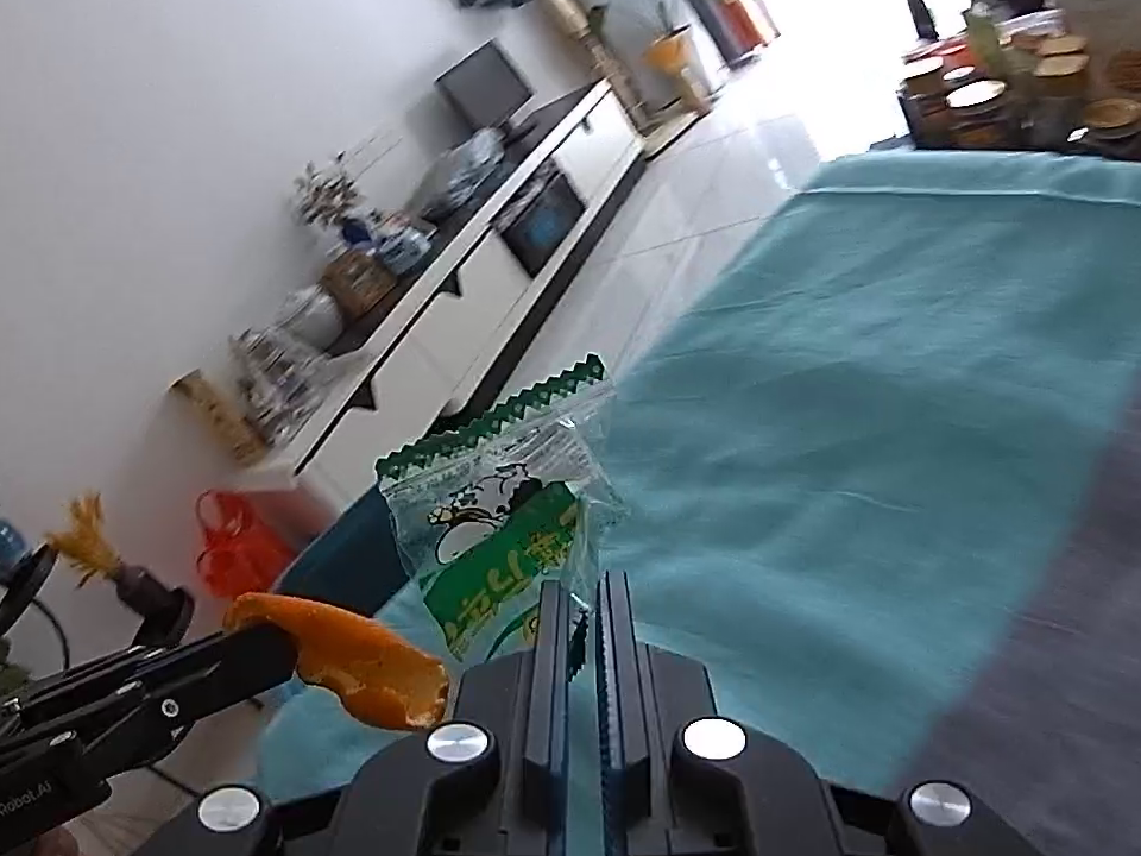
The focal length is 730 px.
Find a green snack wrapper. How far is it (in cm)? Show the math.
Pixel: (499, 503)
Edge pixels: (409, 572), (603, 477)
Apparent size = √((603 - 409)² + (572 - 477)²) = 216 px
Physical size ≈ 4.6 cm
Distance = focal length × physical size / apparent size = 730 × 4.6 / 216 = 15.5 cm
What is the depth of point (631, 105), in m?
2.751
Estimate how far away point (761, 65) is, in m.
2.869
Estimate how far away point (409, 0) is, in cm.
228.8
